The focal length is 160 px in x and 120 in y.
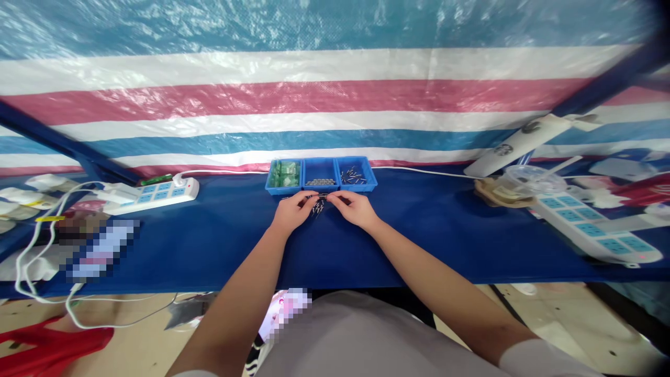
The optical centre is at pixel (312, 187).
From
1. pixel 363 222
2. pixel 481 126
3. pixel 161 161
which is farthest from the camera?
pixel 161 161

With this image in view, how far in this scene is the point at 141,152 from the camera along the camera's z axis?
0.449 meters

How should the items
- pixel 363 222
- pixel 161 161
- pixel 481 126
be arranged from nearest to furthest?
1. pixel 363 222
2. pixel 481 126
3. pixel 161 161

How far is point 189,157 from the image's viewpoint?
49.7 cm

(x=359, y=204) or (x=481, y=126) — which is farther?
(x=481, y=126)

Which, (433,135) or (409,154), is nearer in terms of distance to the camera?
(433,135)

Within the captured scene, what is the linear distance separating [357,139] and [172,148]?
1.649ft

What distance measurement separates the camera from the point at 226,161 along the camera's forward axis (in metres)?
0.499

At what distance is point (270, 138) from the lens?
44.0 cm

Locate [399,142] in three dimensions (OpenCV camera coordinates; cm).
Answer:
(24.0, -16.4, 45.6)

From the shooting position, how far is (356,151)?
0.503 meters

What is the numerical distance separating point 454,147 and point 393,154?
5.83 inches

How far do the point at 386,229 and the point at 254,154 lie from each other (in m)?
0.437

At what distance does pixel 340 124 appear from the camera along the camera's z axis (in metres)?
0.413

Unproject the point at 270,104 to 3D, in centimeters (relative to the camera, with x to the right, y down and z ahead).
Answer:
(-9.2, -23.6, 35.9)

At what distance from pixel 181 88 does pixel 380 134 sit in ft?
1.495

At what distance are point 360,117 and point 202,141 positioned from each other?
0.404 meters

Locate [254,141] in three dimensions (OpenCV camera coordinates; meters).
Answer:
(-0.158, -0.162, 0.446)

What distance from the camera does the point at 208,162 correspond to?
512mm

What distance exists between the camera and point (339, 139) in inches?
17.99

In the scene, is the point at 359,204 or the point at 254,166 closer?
the point at 359,204

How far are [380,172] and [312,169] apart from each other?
268 millimetres

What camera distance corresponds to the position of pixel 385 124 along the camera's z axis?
0.413m
